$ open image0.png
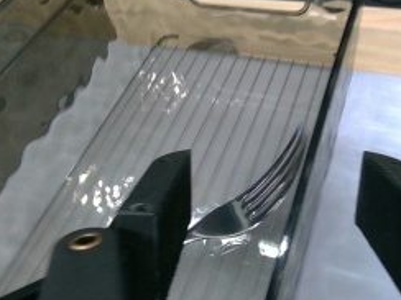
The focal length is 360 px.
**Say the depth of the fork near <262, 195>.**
19.1cm

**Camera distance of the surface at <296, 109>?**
21.9cm

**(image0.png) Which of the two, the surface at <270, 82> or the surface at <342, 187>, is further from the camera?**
The surface at <270, 82>

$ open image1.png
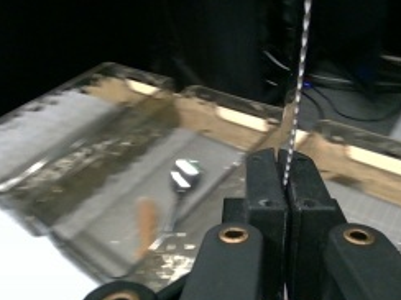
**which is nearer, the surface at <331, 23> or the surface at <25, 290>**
The surface at <25, 290>

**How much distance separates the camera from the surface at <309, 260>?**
7.7cm

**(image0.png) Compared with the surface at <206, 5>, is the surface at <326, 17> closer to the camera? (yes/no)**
Yes

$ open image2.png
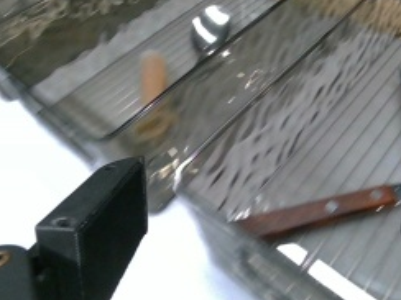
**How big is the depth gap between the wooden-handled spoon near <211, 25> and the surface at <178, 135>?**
10.1cm

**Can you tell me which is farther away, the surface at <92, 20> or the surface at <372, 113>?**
The surface at <92, 20>

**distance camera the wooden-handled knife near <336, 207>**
19.4cm

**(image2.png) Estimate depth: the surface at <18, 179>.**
26.8cm

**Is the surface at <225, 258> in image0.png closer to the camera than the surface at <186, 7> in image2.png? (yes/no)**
Yes

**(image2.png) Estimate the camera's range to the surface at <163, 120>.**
18.8cm

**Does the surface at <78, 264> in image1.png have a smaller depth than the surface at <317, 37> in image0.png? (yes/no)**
No

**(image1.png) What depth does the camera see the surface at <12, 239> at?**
44.1cm

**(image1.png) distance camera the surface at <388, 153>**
36.6cm

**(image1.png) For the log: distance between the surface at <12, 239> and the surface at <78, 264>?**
10.5cm

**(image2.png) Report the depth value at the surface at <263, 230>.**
19.5cm

